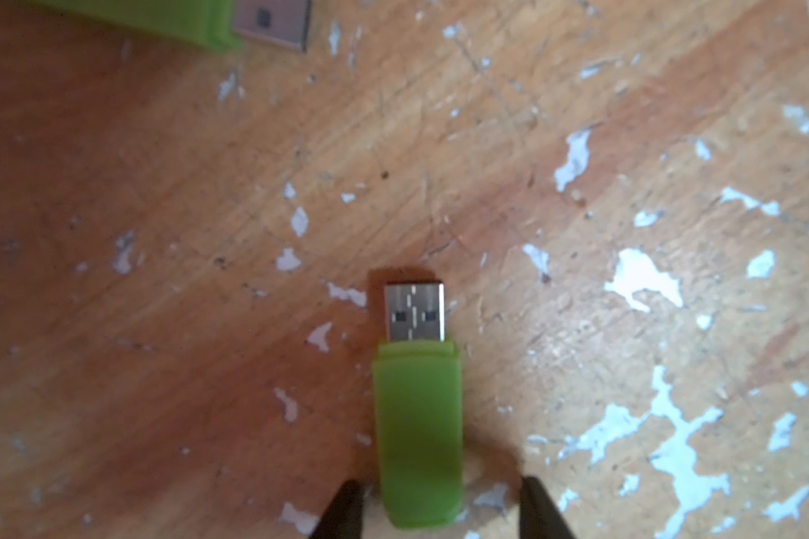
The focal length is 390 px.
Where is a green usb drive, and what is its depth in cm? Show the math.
Position in the image: (416, 365)
Edges: (412, 284), (424, 527)
Size in pixels = √((424 − 412)² + (527 − 284)²) = 243 px
Real size ≈ 5.2 cm
Depth = focal length × real size / size in pixels = 390 × 5.2 / 243 = 8.3 cm
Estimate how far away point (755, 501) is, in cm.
10.2
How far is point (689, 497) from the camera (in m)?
0.100
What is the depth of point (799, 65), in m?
0.075
